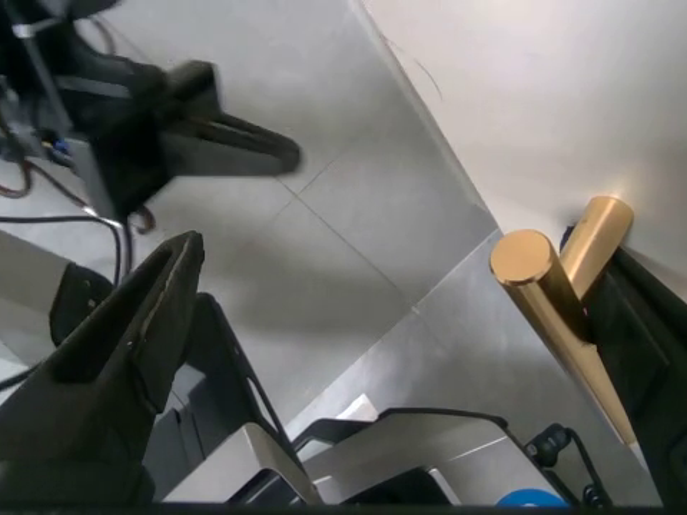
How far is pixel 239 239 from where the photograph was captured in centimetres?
66.2

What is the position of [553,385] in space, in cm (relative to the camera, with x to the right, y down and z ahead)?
(32.1, 19.6, 71.0)

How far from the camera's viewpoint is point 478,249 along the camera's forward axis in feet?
2.870

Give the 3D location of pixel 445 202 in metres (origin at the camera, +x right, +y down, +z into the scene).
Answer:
(0.170, -0.092, 0.774)

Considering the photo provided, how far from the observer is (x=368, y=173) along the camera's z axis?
2.238ft

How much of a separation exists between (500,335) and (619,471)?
0.833 feet

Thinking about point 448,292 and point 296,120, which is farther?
point 448,292

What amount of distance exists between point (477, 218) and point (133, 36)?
59.5cm

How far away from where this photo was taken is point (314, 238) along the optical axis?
712 mm

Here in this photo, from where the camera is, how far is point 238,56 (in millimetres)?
521

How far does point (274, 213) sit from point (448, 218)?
1.019ft

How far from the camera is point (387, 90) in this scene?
24.30 inches

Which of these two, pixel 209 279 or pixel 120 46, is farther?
pixel 209 279

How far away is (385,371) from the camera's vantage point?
91.1 centimetres

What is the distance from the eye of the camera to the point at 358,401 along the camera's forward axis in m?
0.925

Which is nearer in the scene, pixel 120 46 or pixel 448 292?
pixel 120 46

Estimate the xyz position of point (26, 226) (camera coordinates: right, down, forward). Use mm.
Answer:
(-382, -37, 565)

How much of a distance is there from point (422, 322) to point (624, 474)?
39.4 centimetres

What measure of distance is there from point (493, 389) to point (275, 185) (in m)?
0.478

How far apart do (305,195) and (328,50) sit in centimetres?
19.5

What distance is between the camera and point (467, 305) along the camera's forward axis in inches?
33.44
